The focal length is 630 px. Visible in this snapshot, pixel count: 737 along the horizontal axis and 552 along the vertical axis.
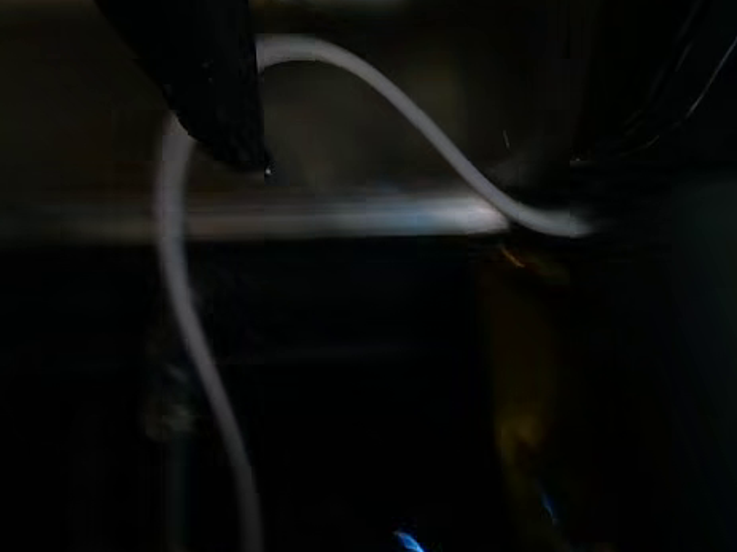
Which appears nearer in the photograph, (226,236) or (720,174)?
(720,174)

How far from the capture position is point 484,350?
48.7cm

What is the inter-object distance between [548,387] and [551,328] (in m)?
0.05

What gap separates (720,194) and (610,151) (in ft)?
1.09

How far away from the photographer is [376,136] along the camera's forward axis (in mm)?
455

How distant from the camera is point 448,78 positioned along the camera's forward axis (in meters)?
0.45

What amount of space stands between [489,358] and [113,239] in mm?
287

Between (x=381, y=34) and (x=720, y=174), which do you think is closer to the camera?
(x=720, y=174)

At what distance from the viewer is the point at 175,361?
0.43m

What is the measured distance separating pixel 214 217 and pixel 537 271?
0.25 metres

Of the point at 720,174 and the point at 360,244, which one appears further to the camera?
the point at 360,244

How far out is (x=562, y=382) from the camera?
493mm

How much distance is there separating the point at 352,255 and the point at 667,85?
0.41 metres

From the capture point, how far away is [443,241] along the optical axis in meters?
0.48

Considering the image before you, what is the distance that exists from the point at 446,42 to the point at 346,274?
0.19m

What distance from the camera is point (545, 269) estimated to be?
1.632 ft

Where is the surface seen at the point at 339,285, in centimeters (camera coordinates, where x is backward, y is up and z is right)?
(-51.8, -0.7, -2.4)

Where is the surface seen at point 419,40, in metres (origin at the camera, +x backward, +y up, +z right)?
(-0.459, 0.174, 0.038)

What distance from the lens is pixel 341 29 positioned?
47.0 cm

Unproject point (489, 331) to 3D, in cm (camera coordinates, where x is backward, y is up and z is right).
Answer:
(-48.6, -4.2, 9.2)

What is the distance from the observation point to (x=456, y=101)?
440 mm
